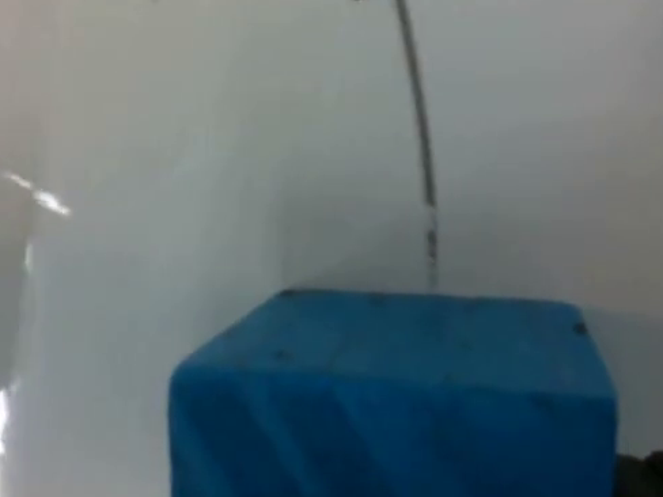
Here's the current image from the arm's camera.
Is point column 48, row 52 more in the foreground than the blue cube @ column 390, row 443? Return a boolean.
false
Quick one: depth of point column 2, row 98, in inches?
Roughly 6.1in from the viewpoint.
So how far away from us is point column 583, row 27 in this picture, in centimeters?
I'd estimate 13.2cm.
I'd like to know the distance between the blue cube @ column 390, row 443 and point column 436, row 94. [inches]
Straight line: 2.6in.
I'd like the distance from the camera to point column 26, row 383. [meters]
About 0.162m from the camera.
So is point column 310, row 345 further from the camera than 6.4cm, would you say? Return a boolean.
true
